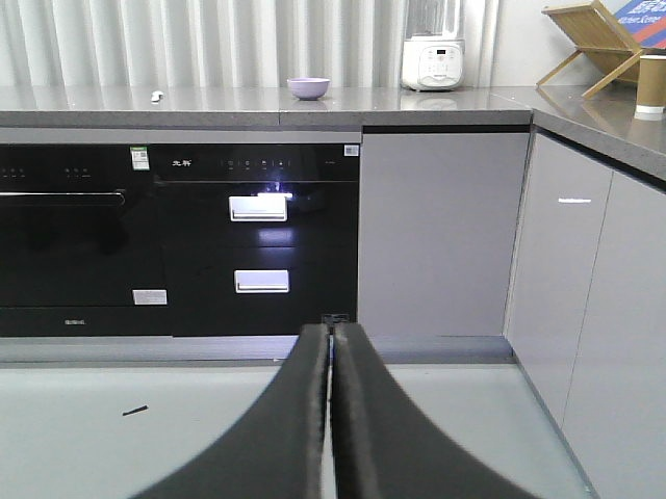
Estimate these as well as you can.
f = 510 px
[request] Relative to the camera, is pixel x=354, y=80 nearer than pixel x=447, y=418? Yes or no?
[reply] No.
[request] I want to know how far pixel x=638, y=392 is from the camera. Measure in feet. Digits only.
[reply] 3.1
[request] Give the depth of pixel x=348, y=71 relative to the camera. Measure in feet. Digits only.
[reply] 6.5
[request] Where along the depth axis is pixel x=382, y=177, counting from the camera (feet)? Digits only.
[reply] 4.8
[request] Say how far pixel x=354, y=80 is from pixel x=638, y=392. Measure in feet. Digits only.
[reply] 4.8
